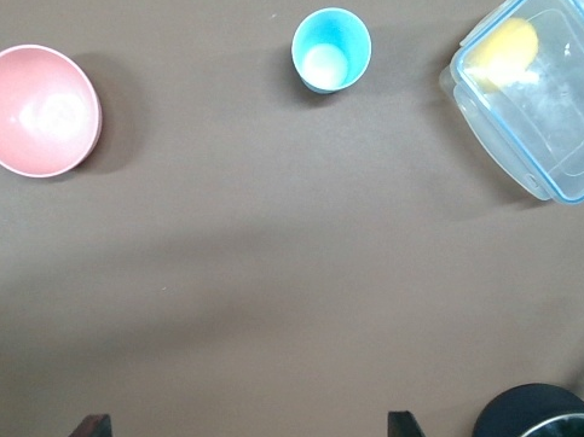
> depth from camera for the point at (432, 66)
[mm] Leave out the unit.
538
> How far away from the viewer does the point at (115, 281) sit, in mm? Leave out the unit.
562
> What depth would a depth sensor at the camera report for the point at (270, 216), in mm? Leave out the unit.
555
